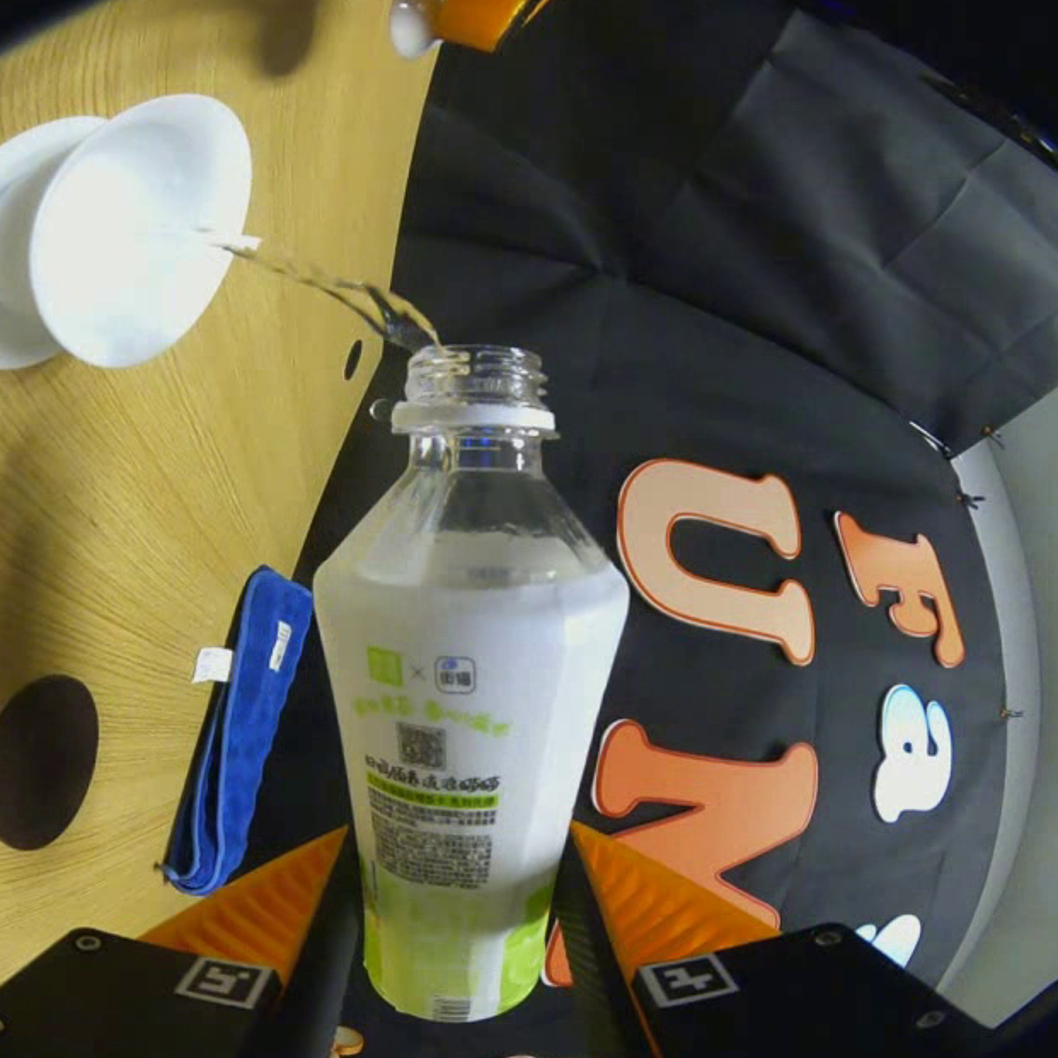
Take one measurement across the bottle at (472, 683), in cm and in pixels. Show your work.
True span ≈ 4.8 cm
Edge pixels: (323, 648), (595, 713)
Apparent span = √((595 - 323)² + (713 - 648)²) = 280 px
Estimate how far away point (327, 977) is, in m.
0.072
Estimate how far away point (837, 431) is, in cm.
71.7
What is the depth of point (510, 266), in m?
0.652
